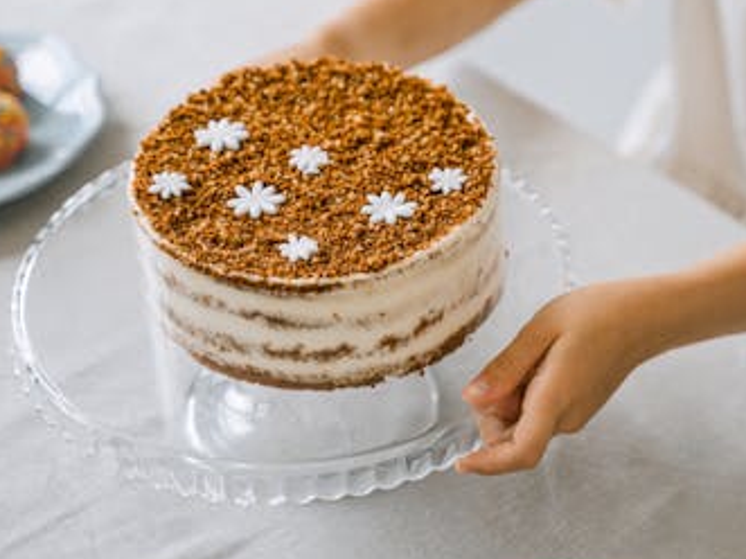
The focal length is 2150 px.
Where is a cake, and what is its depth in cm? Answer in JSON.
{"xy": [321, 222], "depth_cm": 107.4}
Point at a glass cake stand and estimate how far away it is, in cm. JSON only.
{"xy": [219, 413], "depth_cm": 113.9}
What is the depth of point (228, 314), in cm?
106.7
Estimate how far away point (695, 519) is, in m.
1.102
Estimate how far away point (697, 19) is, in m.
1.536
